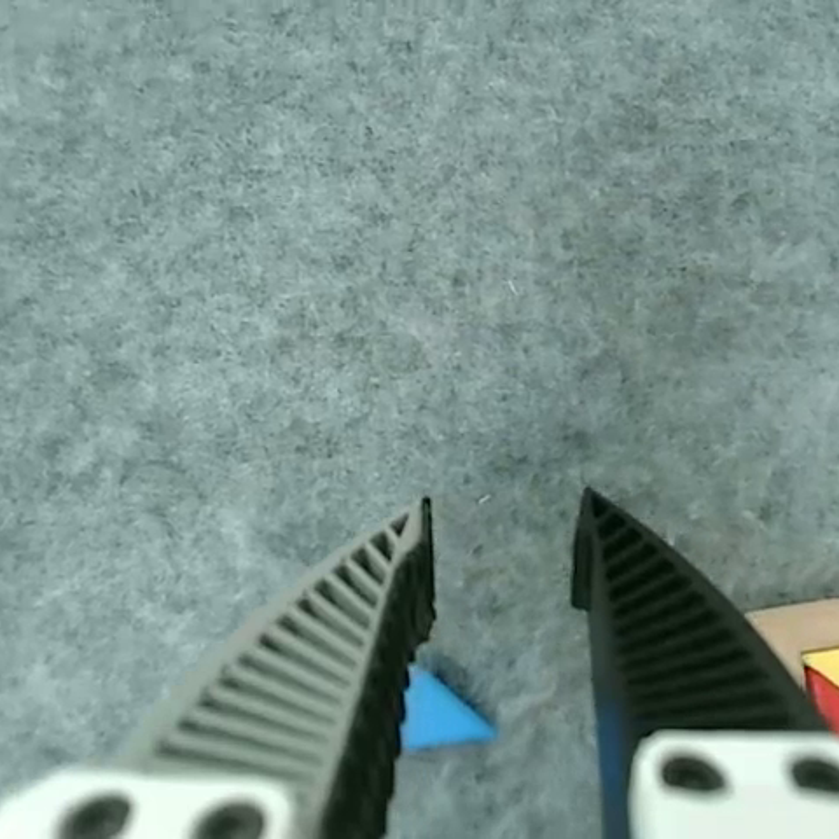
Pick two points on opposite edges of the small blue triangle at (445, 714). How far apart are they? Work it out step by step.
True size ~ 1.3 cm
Endpoints: (441, 679), (449, 745)
Size in pixels = sqrt((449 - 441)**2 + (745 - 679)**2) = 66 px
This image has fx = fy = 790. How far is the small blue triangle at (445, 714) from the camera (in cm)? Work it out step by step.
Depth = focal length * true size / size in pixels = 790 * 1.3 / 66 = 15.6 cm
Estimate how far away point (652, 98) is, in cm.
21.6
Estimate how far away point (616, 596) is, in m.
0.10
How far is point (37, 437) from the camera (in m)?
0.17
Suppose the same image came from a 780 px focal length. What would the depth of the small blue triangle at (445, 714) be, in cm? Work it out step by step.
Depth = focal length * true size / size in pixels = 780 * 1.3 / 66 = 15.4 cm
